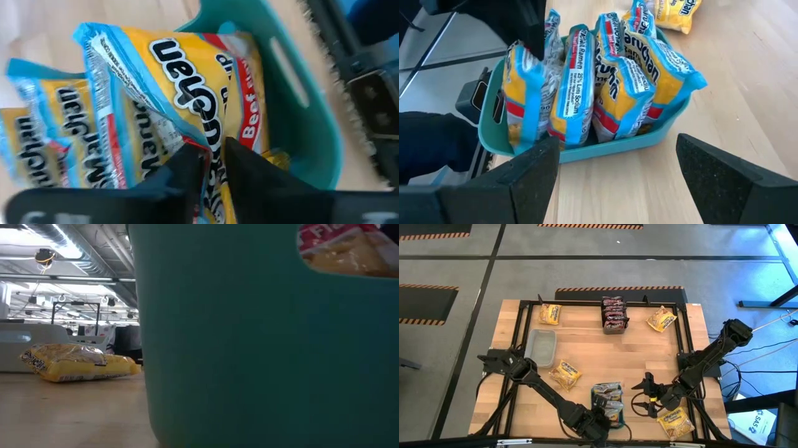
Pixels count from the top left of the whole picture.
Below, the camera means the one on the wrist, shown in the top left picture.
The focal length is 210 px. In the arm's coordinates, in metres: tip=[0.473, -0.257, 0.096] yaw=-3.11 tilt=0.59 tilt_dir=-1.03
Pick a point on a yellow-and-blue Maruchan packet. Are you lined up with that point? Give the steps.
Yellow-and-blue Maruchan packet: at (195, 99)
Where the gripper would land: (210, 144)
Offset right in the image ≈ -0.001 m
Offset up in the image ≈ 0.020 m
Image right, in the arm's axes = (cos(yaw), sin(yaw)) = (cos(-3.11), sin(-3.11)) = (-1.000, -0.032)
Image up, in the arm's axes = (-sin(yaw), cos(yaw)) = (0.032, -1.000)
Move = offset right × image right + offset up × image up = -0.001 × (-1.000, -0.032) + 0.020 × (0.032, -1.000) = (0.002, -0.020) m
Target = tip + move = (0.473, -0.257) + (0.002, -0.020) = (0.475, -0.277) m
Distance to move = √(0.002² + (-0.020)²) = 0.02010 m
Lined up (within 0.02 m)? 0.02010 ≥ 0.02, so no
